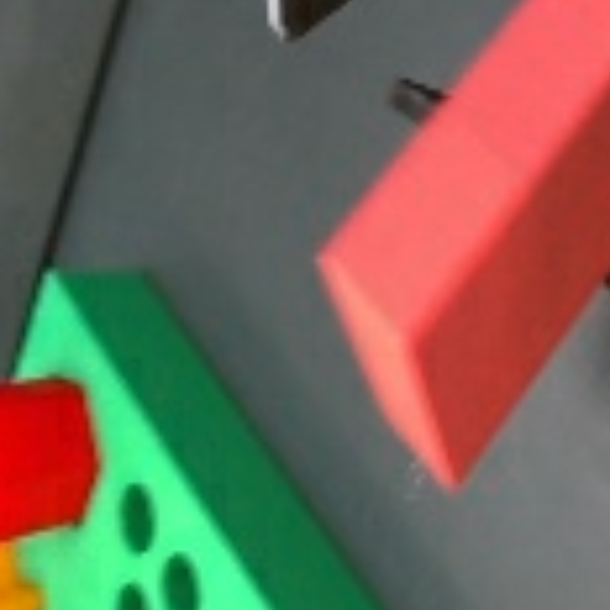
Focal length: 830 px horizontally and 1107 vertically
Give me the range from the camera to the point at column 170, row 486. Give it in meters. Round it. About 0.34 m
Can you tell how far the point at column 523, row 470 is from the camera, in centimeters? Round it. About 29 cm
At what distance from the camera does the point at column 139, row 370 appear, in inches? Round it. About 14 in
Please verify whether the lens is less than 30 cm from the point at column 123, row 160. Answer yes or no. No
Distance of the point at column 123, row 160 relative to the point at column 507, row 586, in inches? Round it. About 10 in
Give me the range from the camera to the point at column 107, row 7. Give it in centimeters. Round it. About 42 cm
